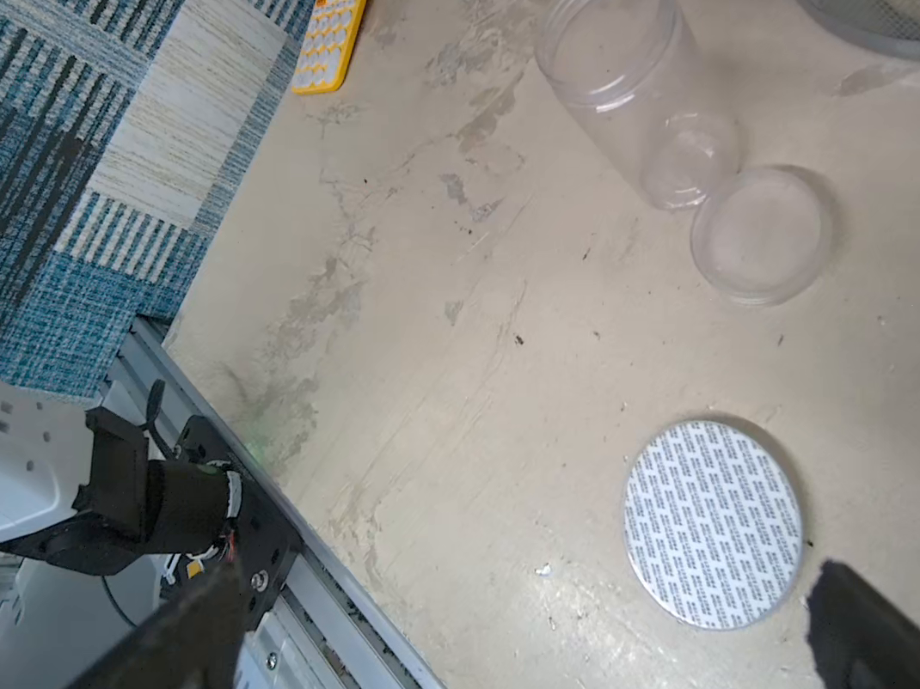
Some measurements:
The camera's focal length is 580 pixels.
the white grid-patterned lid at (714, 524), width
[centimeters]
8.3
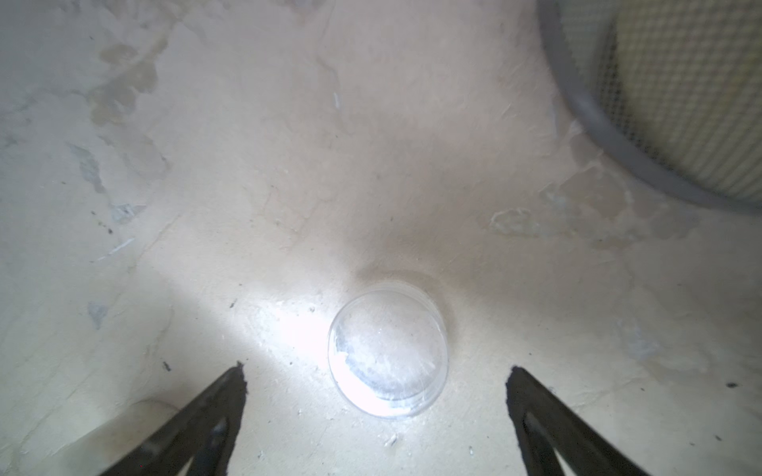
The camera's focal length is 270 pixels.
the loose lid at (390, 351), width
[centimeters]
7.0
